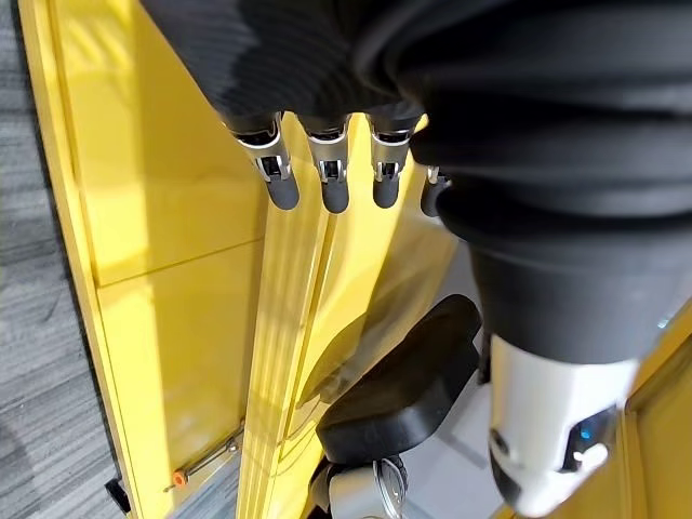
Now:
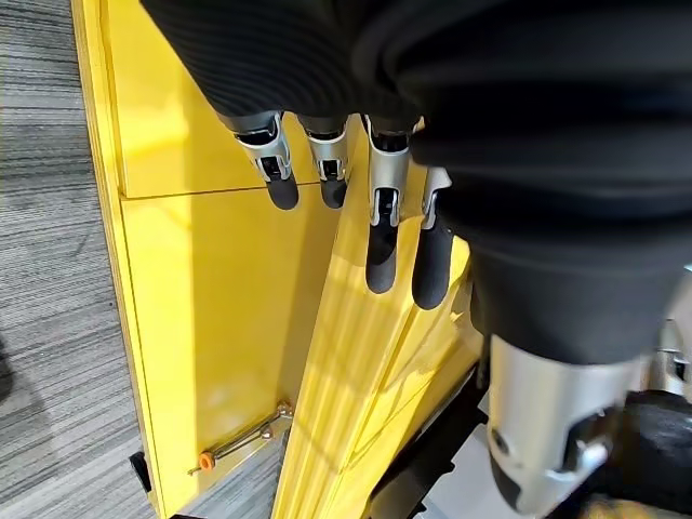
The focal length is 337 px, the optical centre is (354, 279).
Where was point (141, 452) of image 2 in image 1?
[115, 479]
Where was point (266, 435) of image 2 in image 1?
[232, 448]
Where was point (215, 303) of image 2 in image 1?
[177, 348]
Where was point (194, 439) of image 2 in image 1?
[167, 461]
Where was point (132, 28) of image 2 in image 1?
[100, 174]
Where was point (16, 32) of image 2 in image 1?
out of view
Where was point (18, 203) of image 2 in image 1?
out of view
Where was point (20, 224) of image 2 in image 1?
out of view
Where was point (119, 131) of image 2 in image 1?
[93, 242]
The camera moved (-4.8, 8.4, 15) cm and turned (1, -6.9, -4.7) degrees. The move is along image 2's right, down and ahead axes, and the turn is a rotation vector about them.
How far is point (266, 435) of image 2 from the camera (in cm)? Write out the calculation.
Match in image 1: (232, 448)
Lens distortion: small
Without the rotation = (232, 448) rotated by (-1, 6.9, 4.7) degrees = (262, 440)
Disparity in y = 440 − 435 = 5 px, too small to triangulate
Depth by eye ≈ 91.9 cm
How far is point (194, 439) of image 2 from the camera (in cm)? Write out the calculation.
Match in image 1: (167, 461)
Lens distortion: small
Without the rotation = (167, 461) rotated by (-1, 6.9, 4.7) degrees = (202, 444)
Disparity in x = 202 − 194 = 8 px, too small to triangulate
Depth by eye ≈ 73.1 cm
